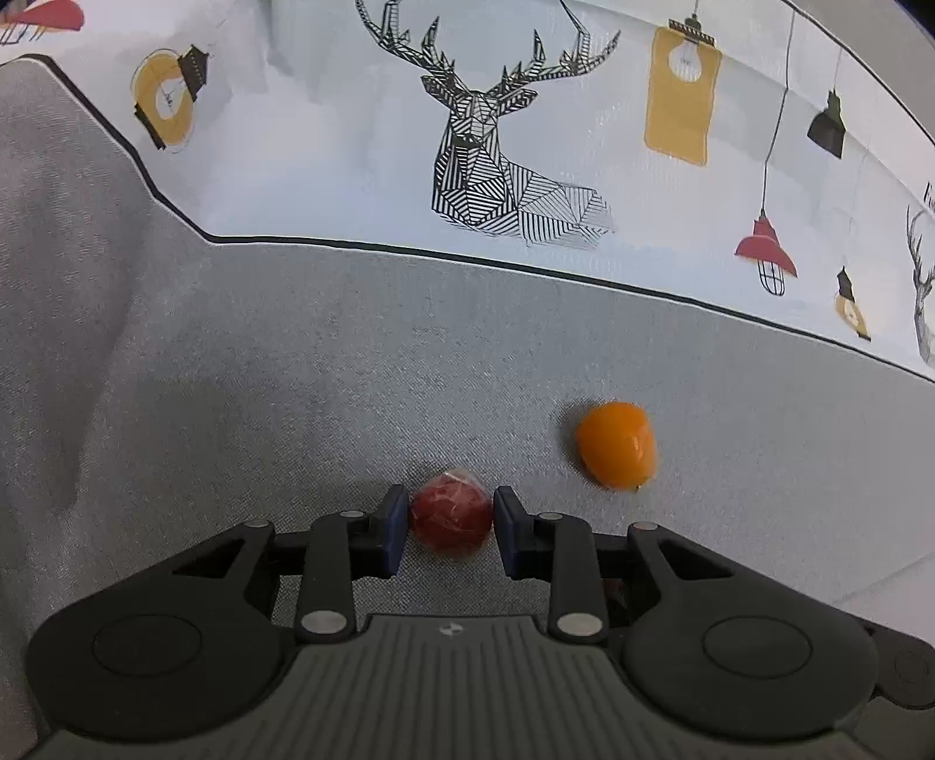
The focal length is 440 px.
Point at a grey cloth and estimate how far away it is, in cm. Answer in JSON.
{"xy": [186, 386], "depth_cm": 17.9}
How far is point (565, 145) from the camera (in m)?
0.263
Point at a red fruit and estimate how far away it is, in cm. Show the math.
Pixel: (453, 510)
Opposite edges: (423, 485), (481, 543)
Size in pixels = sqrt((481 - 423)**2 + (543 - 485)**2) = 82 px
Real size ~ 2.9 cm
Distance = focal length * real size / size in pixels = 440 * 2.9 / 82 = 15.6 cm
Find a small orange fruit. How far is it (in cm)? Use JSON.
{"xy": [615, 437], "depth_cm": 17.6}
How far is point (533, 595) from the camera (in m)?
0.167
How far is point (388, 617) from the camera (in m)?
0.062
